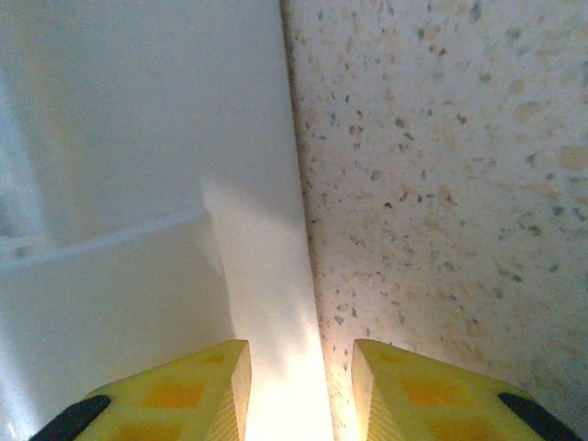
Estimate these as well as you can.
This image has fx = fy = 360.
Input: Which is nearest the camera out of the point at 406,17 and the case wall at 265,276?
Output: point at 406,17
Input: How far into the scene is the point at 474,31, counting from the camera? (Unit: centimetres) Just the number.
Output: 6.2
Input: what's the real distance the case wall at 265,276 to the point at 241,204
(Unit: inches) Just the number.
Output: 0.9
